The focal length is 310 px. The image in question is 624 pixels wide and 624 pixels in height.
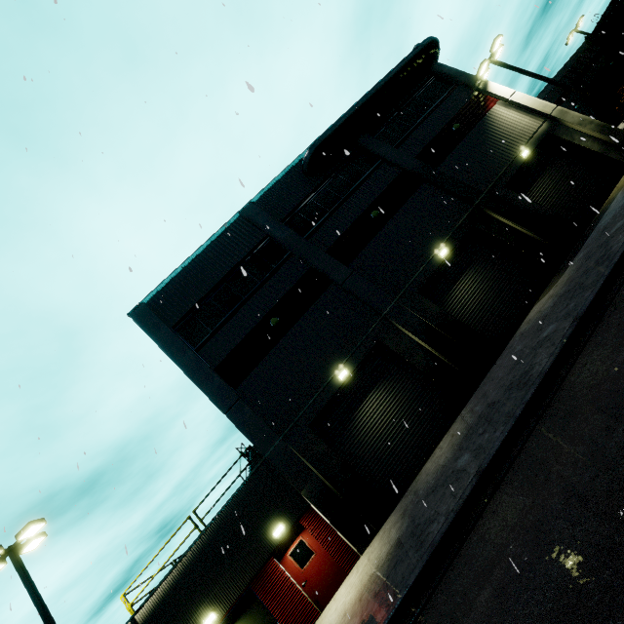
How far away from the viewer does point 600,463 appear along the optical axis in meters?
4.70

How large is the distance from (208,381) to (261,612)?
8.67m

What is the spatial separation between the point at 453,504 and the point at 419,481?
403 centimetres

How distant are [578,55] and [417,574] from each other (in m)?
70.8

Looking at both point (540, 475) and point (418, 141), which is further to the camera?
point (418, 141)

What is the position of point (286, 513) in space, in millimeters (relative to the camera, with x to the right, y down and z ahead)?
(-1002, 7809, 12102)

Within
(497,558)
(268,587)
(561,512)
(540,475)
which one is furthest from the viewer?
(268,587)

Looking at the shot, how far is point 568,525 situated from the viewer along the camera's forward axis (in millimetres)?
4438

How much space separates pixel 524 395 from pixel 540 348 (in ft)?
7.18

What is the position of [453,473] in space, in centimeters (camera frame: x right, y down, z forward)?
(400, 455, 879)

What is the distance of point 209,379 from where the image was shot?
46.6 feet

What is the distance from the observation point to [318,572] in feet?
37.3

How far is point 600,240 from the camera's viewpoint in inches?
464

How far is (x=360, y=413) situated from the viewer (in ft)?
44.3

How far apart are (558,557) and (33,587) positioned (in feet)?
54.0

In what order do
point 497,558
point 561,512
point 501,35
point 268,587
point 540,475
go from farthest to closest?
point 501,35
point 268,587
point 540,475
point 497,558
point 561,512

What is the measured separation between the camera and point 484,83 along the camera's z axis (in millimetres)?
19641

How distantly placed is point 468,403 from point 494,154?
46.6ft

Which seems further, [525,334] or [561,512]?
[525,334]

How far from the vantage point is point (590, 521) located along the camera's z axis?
4.17 meters

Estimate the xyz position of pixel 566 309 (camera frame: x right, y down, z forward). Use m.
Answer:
(7.99, -0.08, 9.78)

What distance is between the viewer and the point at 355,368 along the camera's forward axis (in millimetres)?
13945

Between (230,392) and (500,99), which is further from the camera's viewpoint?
(500,99)
